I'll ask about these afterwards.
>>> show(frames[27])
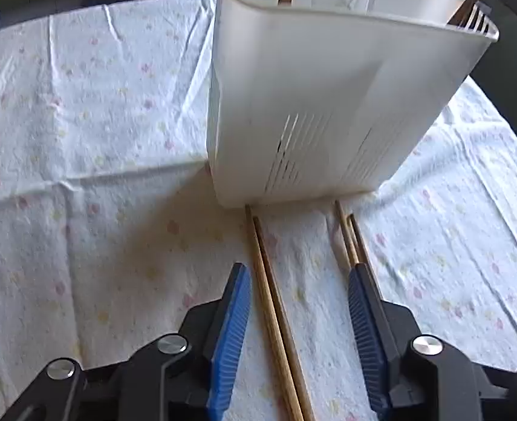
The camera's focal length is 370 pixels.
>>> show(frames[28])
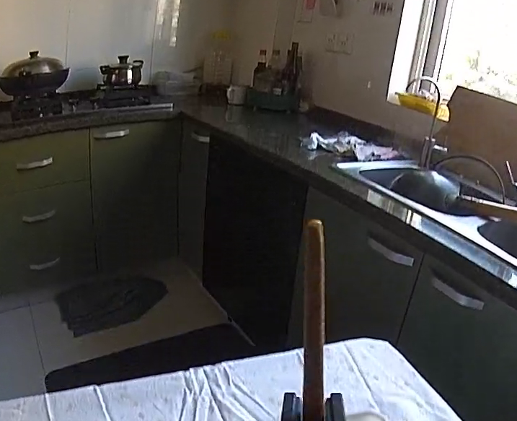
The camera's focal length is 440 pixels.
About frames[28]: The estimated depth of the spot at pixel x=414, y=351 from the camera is 89.1 centimetres.
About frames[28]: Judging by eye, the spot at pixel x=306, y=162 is 121.4 centimetres from the camera.
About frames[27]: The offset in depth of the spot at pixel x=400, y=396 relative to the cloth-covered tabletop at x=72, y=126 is -20.9 centimetres.
